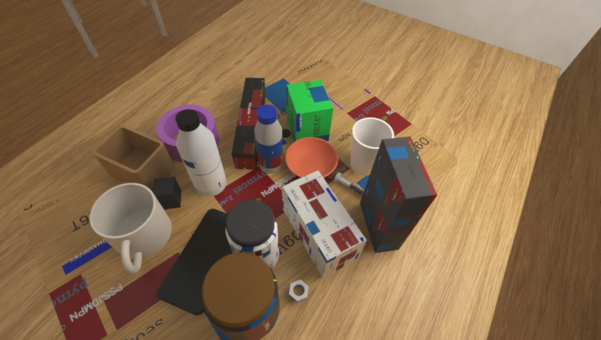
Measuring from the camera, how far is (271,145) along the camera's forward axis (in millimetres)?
531

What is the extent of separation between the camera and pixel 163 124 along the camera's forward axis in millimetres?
592

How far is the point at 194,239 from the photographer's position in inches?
20.08

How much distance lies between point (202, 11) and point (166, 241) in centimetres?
192.9

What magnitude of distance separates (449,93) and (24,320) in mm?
842

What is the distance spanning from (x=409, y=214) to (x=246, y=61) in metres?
0.544

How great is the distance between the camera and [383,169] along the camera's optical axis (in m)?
0.433

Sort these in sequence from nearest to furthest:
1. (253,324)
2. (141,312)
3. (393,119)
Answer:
(253,324), (141,312), (393,119)

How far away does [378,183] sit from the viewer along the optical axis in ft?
1.503

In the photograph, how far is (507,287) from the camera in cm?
112.1

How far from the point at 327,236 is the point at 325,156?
197 millimetres

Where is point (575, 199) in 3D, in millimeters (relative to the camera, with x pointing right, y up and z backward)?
(1105, -118, -1329)

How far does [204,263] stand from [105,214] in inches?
6.37

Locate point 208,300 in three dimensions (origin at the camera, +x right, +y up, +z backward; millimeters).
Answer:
(-101, -144, -364)

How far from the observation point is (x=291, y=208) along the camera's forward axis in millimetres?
494

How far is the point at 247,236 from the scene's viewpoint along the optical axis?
399 mm

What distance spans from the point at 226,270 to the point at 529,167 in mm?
576

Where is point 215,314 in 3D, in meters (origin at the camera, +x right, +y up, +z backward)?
(-0.091, -0.155, -0.356)

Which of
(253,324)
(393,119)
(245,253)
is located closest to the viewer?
(253,324)

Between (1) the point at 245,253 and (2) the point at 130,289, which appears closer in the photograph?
(1) the point at 245,253

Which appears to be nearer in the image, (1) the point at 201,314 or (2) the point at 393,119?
(1) the point at 201,314

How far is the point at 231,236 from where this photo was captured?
399 mm
